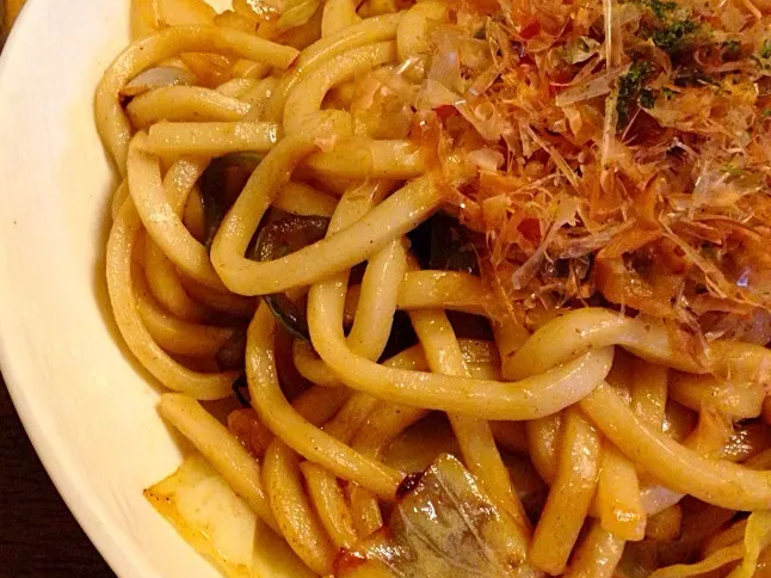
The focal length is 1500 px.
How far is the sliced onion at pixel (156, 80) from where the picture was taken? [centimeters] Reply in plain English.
Seen from the camera, the sliced onion at pixel (156, 80) lies at a depth of 30.9 cm.
